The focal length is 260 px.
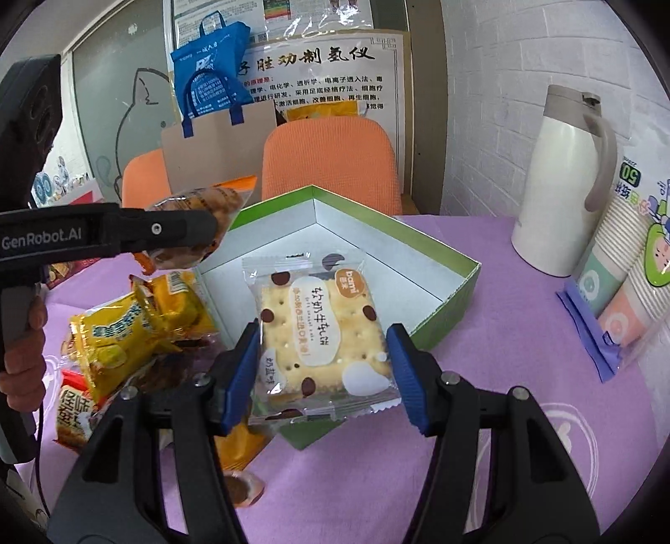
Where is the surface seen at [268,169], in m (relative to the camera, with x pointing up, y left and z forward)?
(0.250, 0.145, 0.643)

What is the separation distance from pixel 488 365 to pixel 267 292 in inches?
8.10

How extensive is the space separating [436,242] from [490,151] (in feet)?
1.718

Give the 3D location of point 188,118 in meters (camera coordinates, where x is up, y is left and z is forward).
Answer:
(0.469, 0.434, 0.653)

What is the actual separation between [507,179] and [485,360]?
0.494 m

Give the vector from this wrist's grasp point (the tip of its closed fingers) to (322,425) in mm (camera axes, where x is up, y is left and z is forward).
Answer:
(-72, 1, 19)

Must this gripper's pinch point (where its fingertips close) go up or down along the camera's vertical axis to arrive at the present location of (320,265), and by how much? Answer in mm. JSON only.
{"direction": "up", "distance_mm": 35}

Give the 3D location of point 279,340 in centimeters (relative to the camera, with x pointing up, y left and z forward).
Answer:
(-3.4, 1.9, 11.0)

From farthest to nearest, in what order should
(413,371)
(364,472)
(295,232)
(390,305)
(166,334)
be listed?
(295,232) → (390,305) → (166,334) → (364,472) → (413,371)

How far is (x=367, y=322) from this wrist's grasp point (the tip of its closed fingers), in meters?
0.025

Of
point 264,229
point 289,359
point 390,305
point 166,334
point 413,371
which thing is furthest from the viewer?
point 264,229

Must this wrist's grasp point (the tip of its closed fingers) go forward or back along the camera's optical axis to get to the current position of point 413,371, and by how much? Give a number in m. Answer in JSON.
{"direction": "back", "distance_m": 0.048}

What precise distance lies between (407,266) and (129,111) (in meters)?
1.438

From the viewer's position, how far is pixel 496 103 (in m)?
0.437

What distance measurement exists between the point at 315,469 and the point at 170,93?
4.355 ft

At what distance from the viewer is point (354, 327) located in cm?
11.5

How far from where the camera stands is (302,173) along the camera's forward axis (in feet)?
2.099

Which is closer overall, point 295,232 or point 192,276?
point 192,276

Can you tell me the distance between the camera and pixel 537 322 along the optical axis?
20.9 centimetres

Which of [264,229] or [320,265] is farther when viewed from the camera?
[264,229]

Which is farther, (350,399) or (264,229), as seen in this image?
(264,229)

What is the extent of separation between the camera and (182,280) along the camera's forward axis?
10.85 inches

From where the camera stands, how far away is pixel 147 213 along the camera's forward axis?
95 mm

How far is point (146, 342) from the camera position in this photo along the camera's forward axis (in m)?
0.180

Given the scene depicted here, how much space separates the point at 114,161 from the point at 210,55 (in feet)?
2.936

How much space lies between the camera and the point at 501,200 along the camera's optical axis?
20.36 inches

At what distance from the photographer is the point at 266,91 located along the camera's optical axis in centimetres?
80.5
